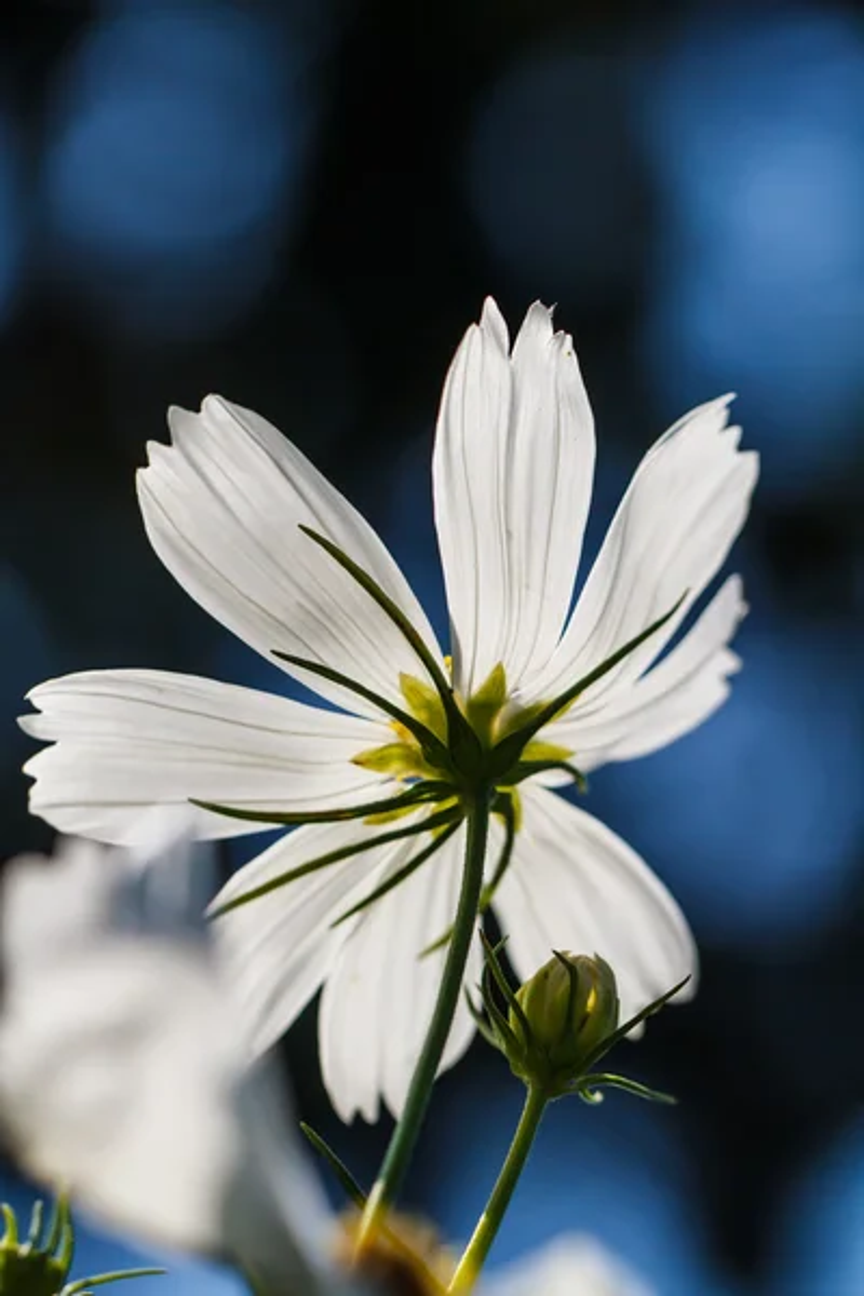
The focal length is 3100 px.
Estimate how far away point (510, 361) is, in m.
0.299
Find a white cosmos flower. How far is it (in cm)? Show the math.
Location: (359, 744)
Edge pixels: (230, 957), (722, 400)
Size in pixels = √((722 - 230)² + (957 - 400)²) = 743 px
Physical size ≈ 7.1 cm
Distance from the camera = focal length · physical size / size in pixels = 3100 · 7.1 / 743 = 29.6 cm
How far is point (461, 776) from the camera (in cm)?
29.2
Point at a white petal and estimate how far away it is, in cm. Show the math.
Location: (513, 491)
Edge pixels: (508, 681), (534, 305)
Size in pixels = √((534 - 508)² + (681 - 305)²) = 377 px
Physical size ≈ 3.6 cm
Distance from the camera = focal length · physical size / size in pixels = 3100 · 3.6 / 377 = 29.6 cm
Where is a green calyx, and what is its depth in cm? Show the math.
Location: (433, 752)
Edge pixels: (212, 912), (675, 610)
Size in pixels = √((675 - 212)² + (912 - 610)²) = 553 px
Physical size ≈ 5.3 cm
Distance from the camera = focal length · physical size / size in pixels = 3100 · 5.3 / 553 = 29.7 cm
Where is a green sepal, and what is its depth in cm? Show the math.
Location: (333, 815)
Edge pixels: (191, 804), (452, 793)
Size in pixels = √((452 - 191)² + (804 - 793)²) = 261 px
Physical size ≈ 2.5 cm
Distance from the camera = focal length · physical size / size in pixels = 3100 · 2.5 / 261 = 29.7 cm
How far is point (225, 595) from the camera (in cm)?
29.3
